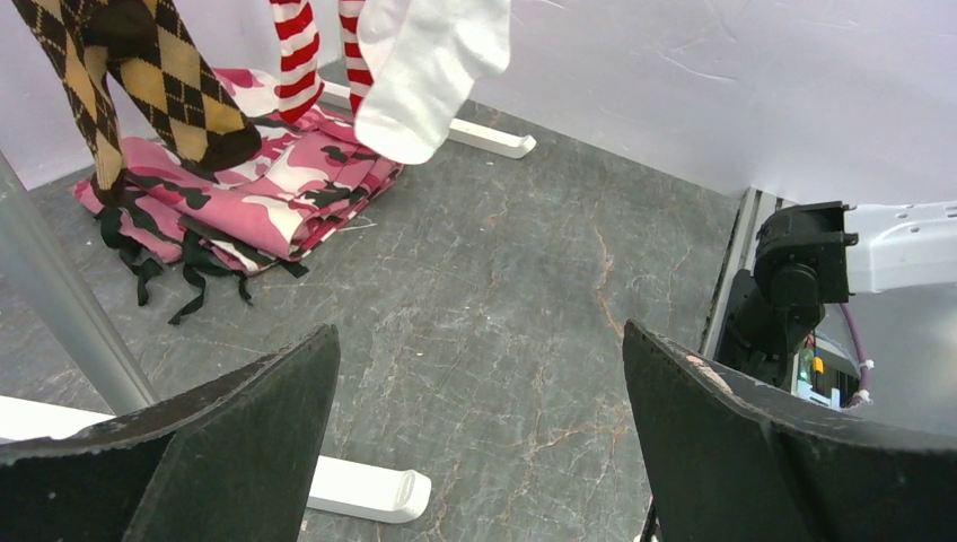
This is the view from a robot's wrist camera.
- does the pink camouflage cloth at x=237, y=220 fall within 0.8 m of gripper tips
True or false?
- true
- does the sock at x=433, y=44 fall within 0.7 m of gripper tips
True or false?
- true
